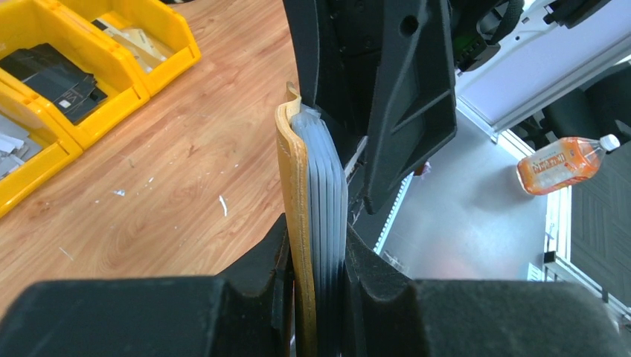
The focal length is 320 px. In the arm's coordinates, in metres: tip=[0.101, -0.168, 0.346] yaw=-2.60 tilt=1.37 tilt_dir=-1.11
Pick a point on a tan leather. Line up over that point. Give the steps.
Tan leather: at (300, 251)
Where the gripper would land: (222, 302)
Offset right in the picture ≈ -0.024 m, after correcting for the viewing angle (in raw pixels, the point is right of the landing spot)
Offset up in the picture ≈ -0.028 m, after correcting for the viewing angle (in raw pixels, the point is above the landing spot)
Picture right, in the arm's axes = (cos(yaw), sin(yaw)) = (cos(-2.60), sin(-2.60)) = (-0.857, -0.516)
Picture up, in the arm's axes = (-sin(yaw), cos(yaw)) = (0.516, -0.857)
Move = offset right × picture right + offset up × picture up = -0.024 × (-0.857, -0.516) + (-0.028) × (0.516, -0.857) = (0.006, 0.036) m
New position = tip + move = (0.101, -0.168) + (0.006, 0.036) = (0.107, -0.132) m
Length of the move = √(0.006² + 0.036²) = 0.036 m
Lined up before moving (within 0.02 m)? 0.036 ≥ 0.02, so no
